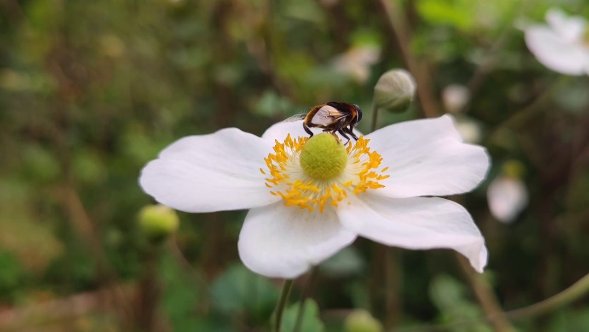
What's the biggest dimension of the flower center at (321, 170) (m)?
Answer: ~0.024 m
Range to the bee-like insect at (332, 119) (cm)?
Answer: ~11.0 cm
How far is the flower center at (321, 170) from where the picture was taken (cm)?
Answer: ~12.0 cm
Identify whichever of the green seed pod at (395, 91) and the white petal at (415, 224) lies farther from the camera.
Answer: The green seed pod
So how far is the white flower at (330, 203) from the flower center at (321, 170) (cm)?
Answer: ~1.0 cm
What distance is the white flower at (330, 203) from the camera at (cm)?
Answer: ~11.3 cm
